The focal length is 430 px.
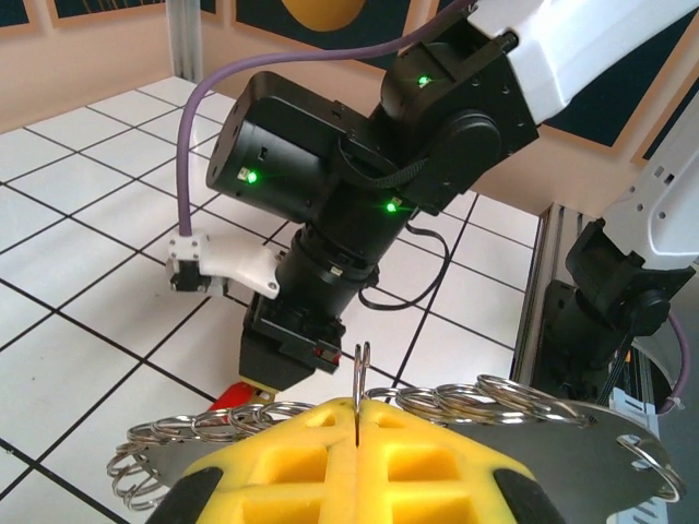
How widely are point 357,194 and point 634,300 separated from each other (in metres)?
0.27

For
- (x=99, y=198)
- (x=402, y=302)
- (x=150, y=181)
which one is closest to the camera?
(x=402, y=302)

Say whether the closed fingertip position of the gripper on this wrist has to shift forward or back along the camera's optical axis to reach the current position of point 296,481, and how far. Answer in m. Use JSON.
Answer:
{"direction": "back", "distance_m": 0.020}

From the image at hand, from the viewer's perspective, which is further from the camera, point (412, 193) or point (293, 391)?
point (293, 391)

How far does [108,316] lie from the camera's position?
39.3cm

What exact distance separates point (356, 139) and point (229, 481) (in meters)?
0.19

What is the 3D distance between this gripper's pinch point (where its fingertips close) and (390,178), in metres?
0.15

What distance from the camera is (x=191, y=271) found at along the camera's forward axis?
27.9 centimetres

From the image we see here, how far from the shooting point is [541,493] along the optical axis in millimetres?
59

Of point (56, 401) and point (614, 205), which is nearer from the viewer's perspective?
point (56, 401)

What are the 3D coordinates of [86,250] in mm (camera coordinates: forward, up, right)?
(447, 14, -272)

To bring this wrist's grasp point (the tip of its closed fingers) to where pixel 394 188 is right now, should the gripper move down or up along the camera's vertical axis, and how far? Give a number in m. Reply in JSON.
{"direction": "up", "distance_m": 0.077}

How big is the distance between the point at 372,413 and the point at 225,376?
31.4 centimetres

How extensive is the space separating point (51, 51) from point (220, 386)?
22.89 inches

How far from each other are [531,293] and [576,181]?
261 mm

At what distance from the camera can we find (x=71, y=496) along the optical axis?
0.28 metres

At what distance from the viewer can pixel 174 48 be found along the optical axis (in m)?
0.82

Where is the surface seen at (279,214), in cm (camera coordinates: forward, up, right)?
(24.8, 2.9, -3.9)

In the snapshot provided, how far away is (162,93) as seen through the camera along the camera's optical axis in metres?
0.74

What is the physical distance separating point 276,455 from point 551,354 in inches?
17.10

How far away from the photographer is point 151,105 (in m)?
0.70

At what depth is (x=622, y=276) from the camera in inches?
14.11

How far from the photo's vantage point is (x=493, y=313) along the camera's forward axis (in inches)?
19.07

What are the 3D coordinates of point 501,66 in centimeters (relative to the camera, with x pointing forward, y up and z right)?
(20.3, 9.4, 7.3)

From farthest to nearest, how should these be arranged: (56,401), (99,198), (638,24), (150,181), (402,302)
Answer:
(150,181) > (99,198) > (402,302) > (56,401) > (638,24)

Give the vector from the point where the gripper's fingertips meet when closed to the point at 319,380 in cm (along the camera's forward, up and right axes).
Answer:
(29.0, -6.9, -2.6)
